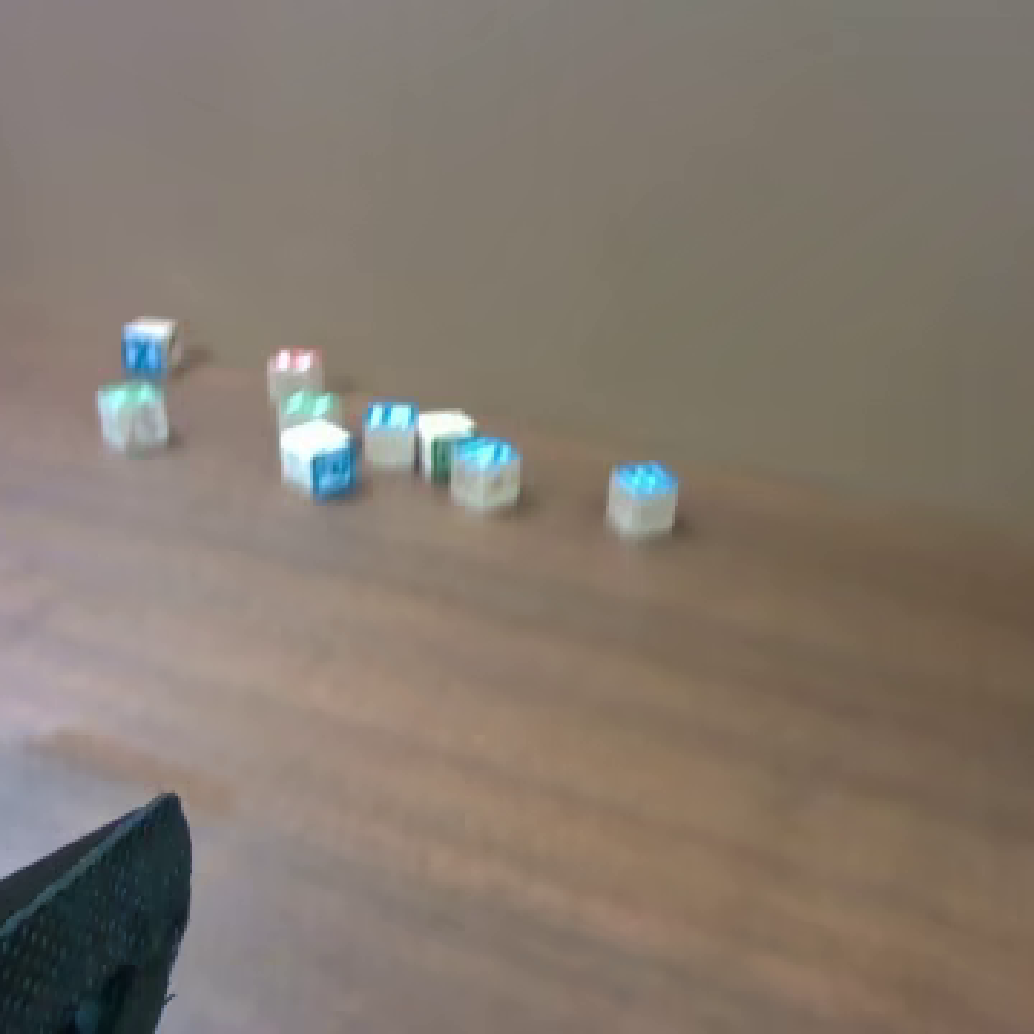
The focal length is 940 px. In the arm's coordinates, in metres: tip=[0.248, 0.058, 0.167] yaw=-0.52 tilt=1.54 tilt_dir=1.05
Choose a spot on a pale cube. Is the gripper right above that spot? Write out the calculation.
Pale cube: at (639, 512)
Going straight down, the gripper lands: below the picture
Error right in the picture ≈ 0.015 m
Error up in the picture ≈ 0.411 m
Picture right, in the arm's axes = (cos(yaw), sin(yaw)) = (cos(-0.52), sin(-0.52)) = (0.868, -0.497)
Picture up, in the arm's axes = (-sin(yaw), cos(yaw)) = (0.497, 0.868)
Move = error right × picture right + error up × picture up = 0.015 × (0.868, -0.497) + 0.411 × (0.497, 0.868) = (0.217, 0.349) m
Target = tip + move = (0.248, 0.058) + (0.217, 0.349) = (0.465, 0.407) m
Distance to move = √(0.217² + 0.349²) = 0.411 m
Lined up (within 0.02 m)? 0.411 ≥ 0.02, so no
